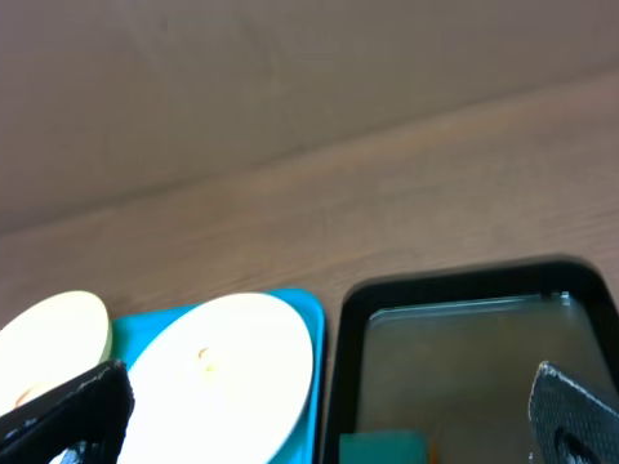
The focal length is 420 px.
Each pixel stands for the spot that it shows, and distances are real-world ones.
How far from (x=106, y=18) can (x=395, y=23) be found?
37.5 centimetres

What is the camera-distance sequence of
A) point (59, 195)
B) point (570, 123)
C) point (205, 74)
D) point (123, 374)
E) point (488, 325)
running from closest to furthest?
point (123, 374), point (488, 325), point (570, 123), point (205, 74), point (59, 195)

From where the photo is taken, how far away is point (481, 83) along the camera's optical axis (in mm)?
554

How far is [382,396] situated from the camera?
0.311 meters

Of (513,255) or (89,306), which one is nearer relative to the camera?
(513,255)

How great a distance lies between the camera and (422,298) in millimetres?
351

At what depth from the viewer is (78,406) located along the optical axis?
0.078 metres

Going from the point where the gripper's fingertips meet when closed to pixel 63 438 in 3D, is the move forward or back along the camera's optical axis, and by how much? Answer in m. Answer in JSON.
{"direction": "back", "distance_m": 0.020}

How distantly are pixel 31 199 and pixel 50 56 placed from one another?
316 millimetres

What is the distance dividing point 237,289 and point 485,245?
0.865ft

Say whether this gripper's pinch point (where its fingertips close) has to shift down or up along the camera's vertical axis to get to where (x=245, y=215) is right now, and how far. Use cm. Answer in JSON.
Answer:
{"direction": "up", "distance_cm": 5.7}

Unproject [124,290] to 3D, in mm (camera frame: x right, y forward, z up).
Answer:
(-239, 552, -76)

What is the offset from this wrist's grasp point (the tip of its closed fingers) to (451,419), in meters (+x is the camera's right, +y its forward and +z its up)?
(0.093, 0.185, -0.093)

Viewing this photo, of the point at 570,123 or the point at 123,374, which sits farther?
the point at 570,123

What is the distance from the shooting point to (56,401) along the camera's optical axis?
0.245 ft

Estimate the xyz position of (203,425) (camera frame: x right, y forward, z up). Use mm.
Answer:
(-87, 346, -159)

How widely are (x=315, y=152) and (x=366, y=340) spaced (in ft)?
1.193

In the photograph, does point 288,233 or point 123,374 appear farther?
point 288,233

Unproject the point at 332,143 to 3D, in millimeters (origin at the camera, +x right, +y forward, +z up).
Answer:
(35, 643, 136)

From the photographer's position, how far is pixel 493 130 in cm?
51.5

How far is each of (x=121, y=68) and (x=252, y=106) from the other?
0.187 m

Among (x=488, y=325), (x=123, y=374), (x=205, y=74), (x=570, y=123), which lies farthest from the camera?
(x=205, y=74)

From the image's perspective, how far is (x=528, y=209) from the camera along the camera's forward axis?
39.7 cm

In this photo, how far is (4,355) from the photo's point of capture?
49.2 centimetres

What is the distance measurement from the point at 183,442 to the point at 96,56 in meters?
0.521

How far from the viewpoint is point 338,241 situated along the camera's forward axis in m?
0.468

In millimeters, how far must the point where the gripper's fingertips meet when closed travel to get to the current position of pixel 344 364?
240
